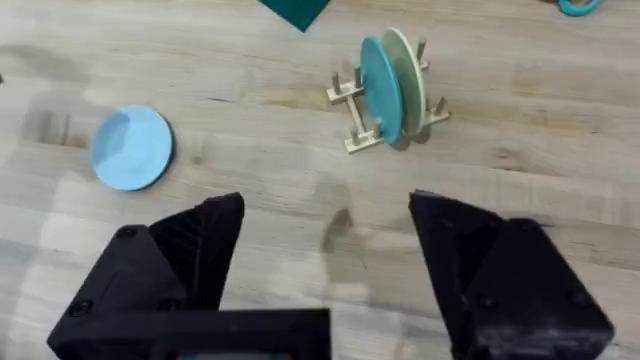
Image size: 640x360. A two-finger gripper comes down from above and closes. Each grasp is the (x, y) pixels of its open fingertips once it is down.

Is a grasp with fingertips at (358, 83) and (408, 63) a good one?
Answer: Yes

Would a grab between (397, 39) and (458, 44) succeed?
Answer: No

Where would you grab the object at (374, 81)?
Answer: [[351, 61], [410, 67]]

